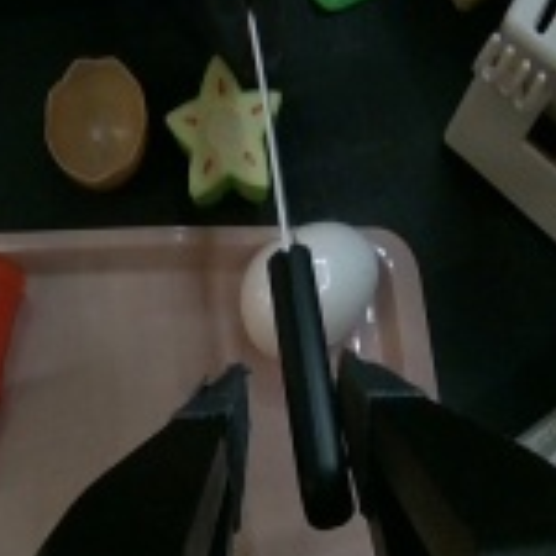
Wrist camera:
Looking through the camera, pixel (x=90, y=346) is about 245 millimetres away.
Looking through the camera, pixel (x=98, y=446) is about 234 millimetres away.
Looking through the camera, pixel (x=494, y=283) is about 259 millimetres away.
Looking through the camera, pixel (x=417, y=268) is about 248 millimetres away.
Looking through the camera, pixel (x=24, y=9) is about 287 millimetres away.
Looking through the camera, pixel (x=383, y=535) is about 116 millimetres away.
